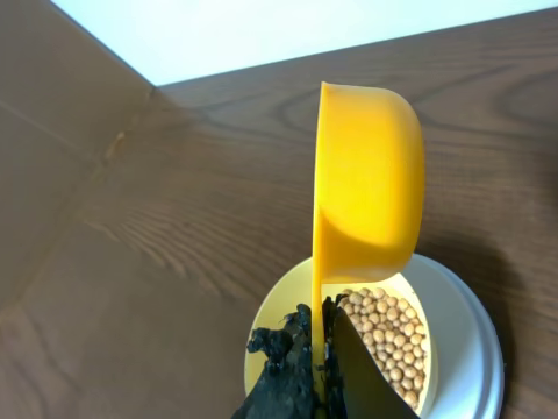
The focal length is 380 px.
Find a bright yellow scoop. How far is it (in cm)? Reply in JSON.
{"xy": [371, 147], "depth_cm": 9.9}
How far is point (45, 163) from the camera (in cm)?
77.0
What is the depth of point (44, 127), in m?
0.76
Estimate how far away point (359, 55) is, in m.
0.47
